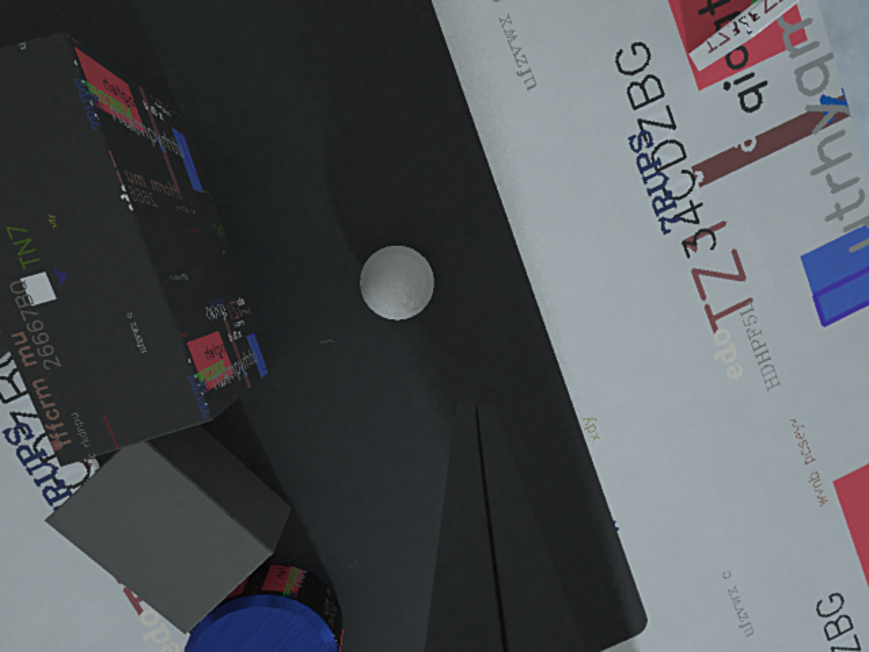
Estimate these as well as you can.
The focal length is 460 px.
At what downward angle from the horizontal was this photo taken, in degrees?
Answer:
81°.
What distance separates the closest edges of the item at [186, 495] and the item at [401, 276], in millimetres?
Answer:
120 mm.
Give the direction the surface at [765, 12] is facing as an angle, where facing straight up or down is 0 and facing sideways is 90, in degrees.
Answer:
0°.
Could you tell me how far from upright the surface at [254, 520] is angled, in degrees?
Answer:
0°.
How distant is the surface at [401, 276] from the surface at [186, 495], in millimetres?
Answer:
151 mm.
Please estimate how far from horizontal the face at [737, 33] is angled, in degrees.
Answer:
90°.
